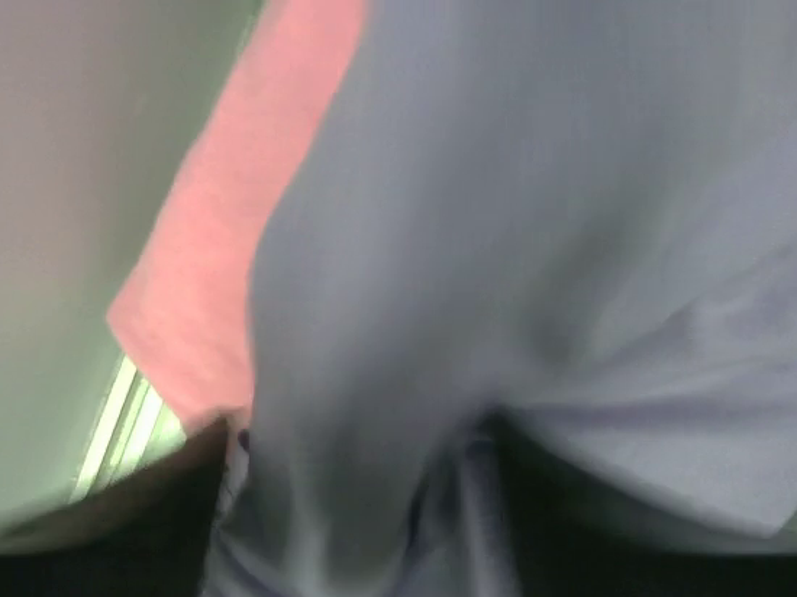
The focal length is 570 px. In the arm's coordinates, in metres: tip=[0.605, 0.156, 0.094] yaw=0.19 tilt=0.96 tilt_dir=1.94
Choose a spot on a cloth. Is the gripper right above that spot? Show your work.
Cloth: at (177, 318)
Going straight down, the gripper lands at: (361, 420)
Gap right in the image ≈ -0.087 m
Gap up in the image ≈ 0.035 m
Image right, in the arm's axes = (cos(yaw), sin(yaw)) = (cos(0.19), sin(0.19)) = (0.982, 0.189)
Image up, in the arm's axes = (-sin(yaw), cos(yaw)) = (-0.189, 0.982)
Move = gap right × image right + gap up × image up = -0.087 × (0.982, 0.189) + 0.035 × (-0.189, 0.982) = (-0.092, 0.018) m
New position = tip + move = (0.605, 0.156) + (-0.092, 0.018) = (0.513, 0.174) m
Length of the move = √((-0.092)² + 0.018²) = 0.094 m
Lined up (within 0.02 m)? 0.094 ≥ 0.02, so no
